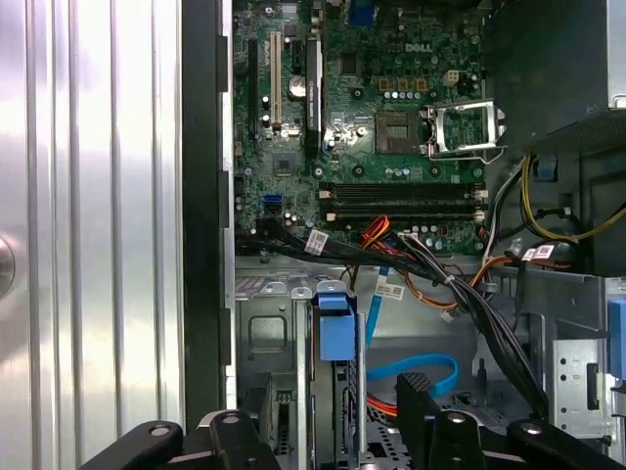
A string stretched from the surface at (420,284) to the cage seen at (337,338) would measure 18.3 centimeters.
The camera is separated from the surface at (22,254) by 37.1 centimeters.
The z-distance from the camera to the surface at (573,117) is 27.0 centimeters.
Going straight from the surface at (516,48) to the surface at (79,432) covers 54.0 centimeters.
